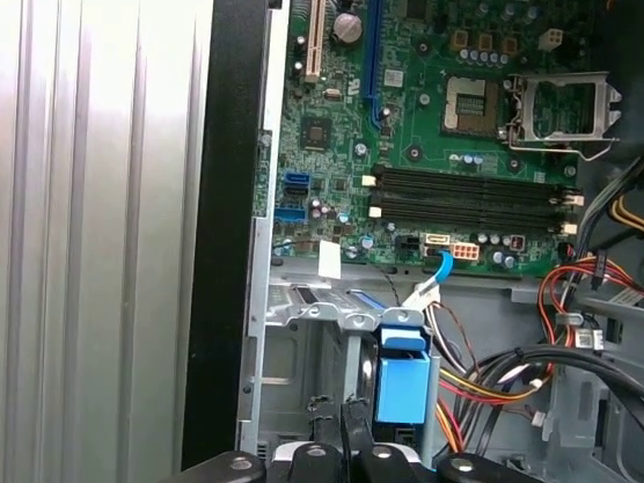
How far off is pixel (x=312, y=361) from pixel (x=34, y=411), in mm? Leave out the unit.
208
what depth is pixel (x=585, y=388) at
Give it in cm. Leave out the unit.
30.9
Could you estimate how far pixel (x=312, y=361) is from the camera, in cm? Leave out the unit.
34.6
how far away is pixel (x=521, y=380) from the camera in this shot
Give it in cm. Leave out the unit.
31.3
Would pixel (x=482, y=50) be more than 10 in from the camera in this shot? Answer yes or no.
Yes
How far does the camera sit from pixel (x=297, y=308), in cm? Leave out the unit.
19.4
